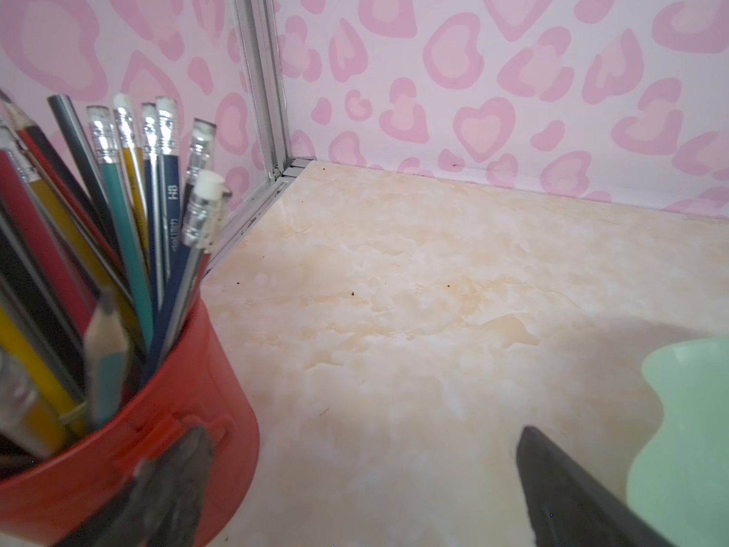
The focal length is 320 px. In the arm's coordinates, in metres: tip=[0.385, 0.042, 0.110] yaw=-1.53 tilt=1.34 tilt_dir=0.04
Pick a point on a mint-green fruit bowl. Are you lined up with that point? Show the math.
Mint-green fruit bowl: pixel (727, 474)
Where the gripper would land if it went straight down: (357, 537)
Error right in the picture ≈ 0.194 m
Error up in the picture ≈ 0.020 m
Picture right, in the arm's axes = (cos(yaw), sin(yaw)) = (cos(-1.53), sin(-1.53)) = (0.041, -0.999)
Picture up, in the arm's axes = (-sin(yaw), cos(yaw)) = (0.999, 0.041)
Move = error right × picture right + error up × picture up = 0.194 × (0.041, -0.999) + 0.020 × (0.999, 0.041) = (0.028, -0.193) m
New position = tip + move = (0.385, 0.042) + (0.028, -0.193) = (0.413, -0.151) m
Length of the move = √(0.028² + (-0.193)²) = 0.195 m
Lined up (within 0.02 m)? 0.195 ≥ 0.02, so no
